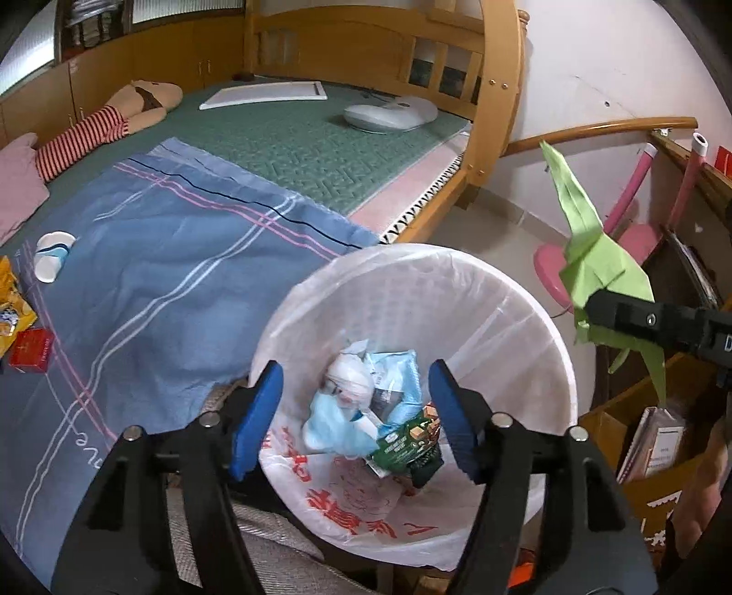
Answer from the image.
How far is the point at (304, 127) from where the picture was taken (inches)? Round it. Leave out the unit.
25
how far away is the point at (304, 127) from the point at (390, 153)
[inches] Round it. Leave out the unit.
10
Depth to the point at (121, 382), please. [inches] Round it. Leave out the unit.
8
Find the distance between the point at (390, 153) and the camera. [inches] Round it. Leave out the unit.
23
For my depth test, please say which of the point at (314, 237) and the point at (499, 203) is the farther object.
point at (499, 203)
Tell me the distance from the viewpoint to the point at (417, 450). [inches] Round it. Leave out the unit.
11
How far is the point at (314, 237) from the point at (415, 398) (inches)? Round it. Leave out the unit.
10
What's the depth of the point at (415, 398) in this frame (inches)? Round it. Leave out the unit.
14
